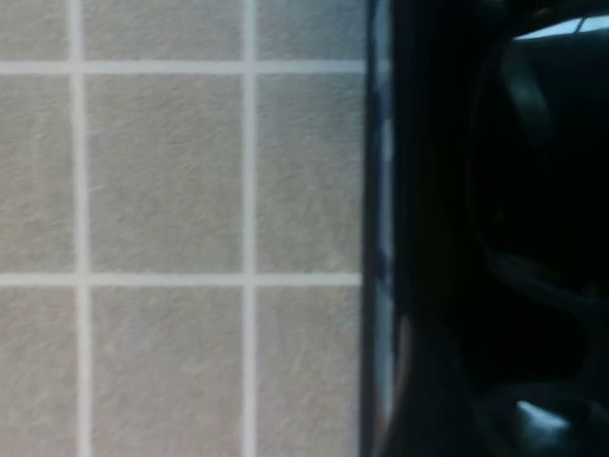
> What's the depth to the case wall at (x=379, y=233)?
16.1 cm
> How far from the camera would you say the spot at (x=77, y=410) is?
16.6 cm
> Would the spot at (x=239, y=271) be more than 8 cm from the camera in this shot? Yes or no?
yes
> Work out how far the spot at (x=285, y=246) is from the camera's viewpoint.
16.1 cm
